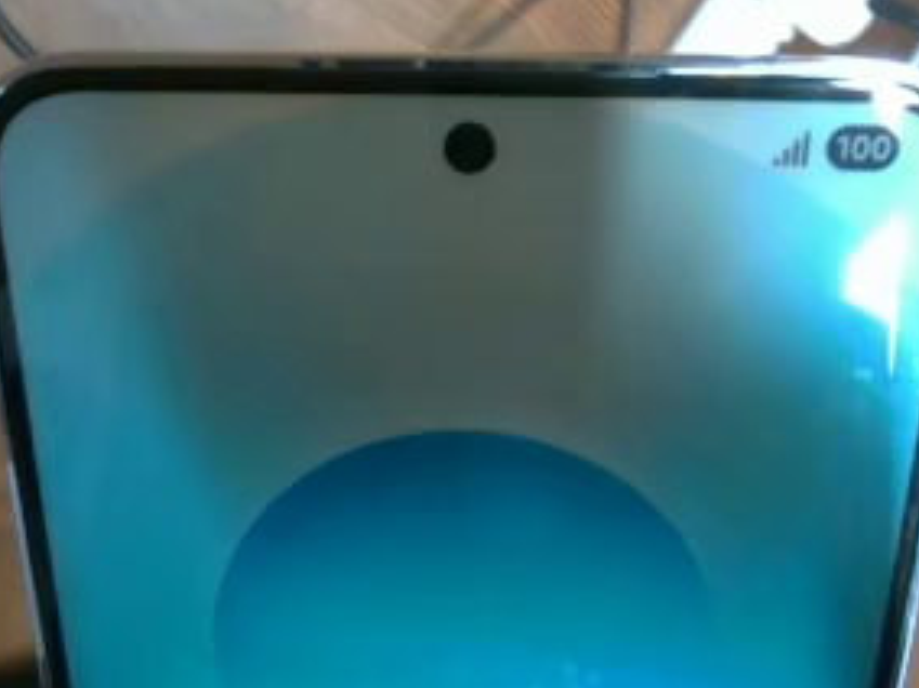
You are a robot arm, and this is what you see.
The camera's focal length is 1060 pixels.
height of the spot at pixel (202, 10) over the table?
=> 0.0 inches.
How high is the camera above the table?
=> 10.2 inches.
